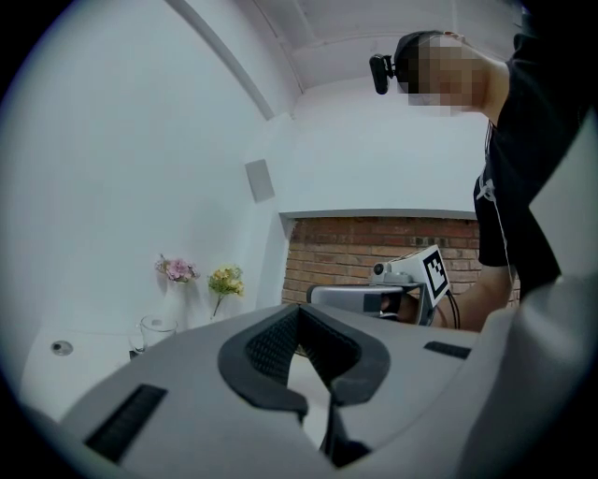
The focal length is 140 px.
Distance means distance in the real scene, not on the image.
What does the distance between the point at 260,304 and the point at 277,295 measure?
14.8 centimetres

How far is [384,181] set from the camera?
1.951 ft

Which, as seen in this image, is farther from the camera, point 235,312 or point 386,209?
point 235,312

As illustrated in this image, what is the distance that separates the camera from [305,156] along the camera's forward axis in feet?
2.730

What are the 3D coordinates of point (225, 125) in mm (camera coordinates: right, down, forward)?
(-374, -583, 563)

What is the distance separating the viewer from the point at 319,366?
8.3 centimetres

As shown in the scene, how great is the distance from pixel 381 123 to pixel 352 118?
0.217m

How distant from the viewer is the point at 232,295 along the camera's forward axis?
617 mm

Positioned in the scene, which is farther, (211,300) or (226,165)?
(226,165)

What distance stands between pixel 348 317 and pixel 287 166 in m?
0.918

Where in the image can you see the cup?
(156,330)

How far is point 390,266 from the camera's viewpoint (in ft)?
0.595

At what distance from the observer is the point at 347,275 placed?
27.15 inches

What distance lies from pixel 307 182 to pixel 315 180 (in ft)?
0.147

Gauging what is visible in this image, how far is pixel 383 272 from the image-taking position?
181mm

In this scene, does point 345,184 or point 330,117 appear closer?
point 345,184

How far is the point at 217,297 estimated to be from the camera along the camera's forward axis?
0.578 meters

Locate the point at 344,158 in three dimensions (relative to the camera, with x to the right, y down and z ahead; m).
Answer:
(0.260, -0.456, 0.717)
